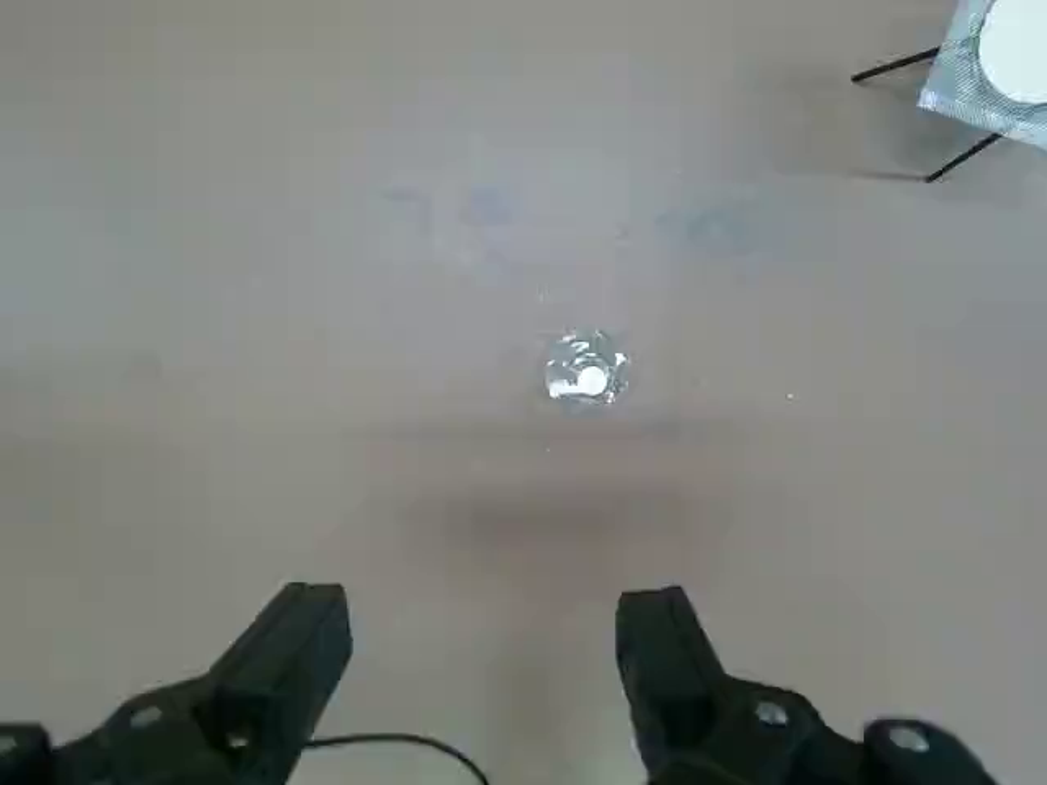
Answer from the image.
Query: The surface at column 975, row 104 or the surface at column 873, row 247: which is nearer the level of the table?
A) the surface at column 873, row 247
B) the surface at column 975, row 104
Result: A
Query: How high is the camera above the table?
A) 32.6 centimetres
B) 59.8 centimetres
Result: B
